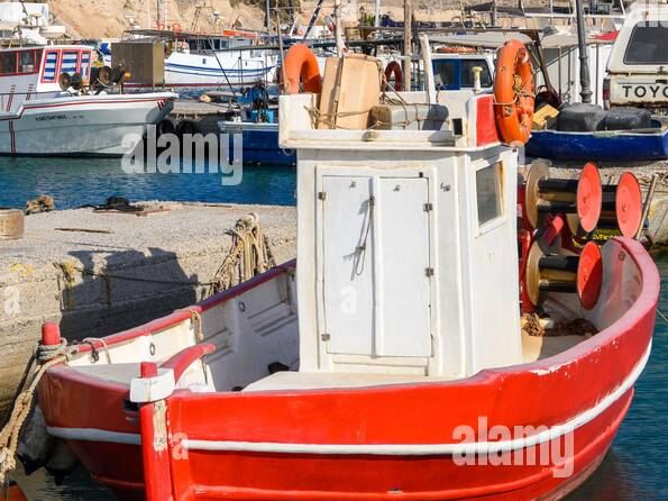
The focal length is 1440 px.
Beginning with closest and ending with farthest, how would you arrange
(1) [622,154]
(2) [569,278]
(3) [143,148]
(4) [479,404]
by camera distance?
(4) [479,404] < (2) [569,278] < (1) [622,154] < (3) [143,148]

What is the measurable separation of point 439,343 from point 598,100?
2258 cm

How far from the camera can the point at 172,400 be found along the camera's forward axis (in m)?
8.74

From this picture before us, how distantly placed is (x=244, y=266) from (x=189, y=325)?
310 centimetres

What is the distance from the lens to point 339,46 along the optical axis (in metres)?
11.2

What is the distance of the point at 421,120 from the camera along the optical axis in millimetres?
10326

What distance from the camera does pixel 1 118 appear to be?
43231 mm

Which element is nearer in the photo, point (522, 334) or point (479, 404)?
point (479, 404)

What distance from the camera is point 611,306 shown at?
42.7 feet

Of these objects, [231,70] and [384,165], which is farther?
[231,70]

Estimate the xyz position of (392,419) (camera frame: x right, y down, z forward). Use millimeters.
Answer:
(367, 1078, 9329)

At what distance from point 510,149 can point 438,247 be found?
58.2 inches

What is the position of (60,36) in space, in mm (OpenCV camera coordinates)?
(-14071, -11024, 73070)

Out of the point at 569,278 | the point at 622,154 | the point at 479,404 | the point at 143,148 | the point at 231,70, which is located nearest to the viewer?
the point at 479,404

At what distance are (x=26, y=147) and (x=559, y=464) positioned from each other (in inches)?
1353

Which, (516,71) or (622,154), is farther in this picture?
(622,154)

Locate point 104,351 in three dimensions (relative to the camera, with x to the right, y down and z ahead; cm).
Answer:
(-166, 73, 1042)

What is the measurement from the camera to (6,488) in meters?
9.51

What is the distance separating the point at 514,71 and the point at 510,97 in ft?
0.90

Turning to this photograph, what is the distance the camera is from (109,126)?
42.8 m

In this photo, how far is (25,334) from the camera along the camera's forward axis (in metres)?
13.3

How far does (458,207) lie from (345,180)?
2.62ft

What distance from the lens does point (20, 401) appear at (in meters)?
9.54
